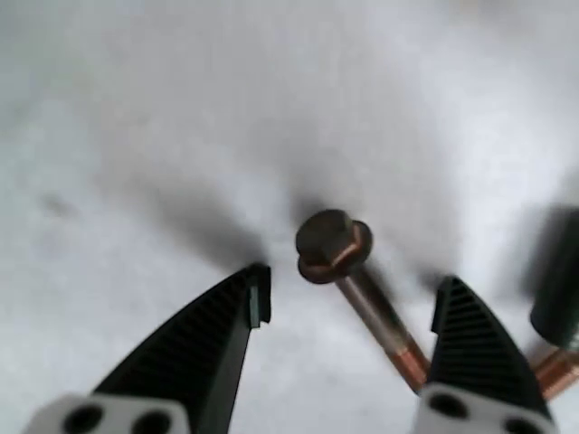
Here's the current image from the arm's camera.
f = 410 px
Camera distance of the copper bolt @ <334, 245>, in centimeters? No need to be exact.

About 11cm.

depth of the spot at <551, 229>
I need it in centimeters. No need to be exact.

About 12cm.

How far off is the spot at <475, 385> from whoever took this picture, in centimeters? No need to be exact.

About 8cm.

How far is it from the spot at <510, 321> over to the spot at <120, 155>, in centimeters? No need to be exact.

About 13cm.

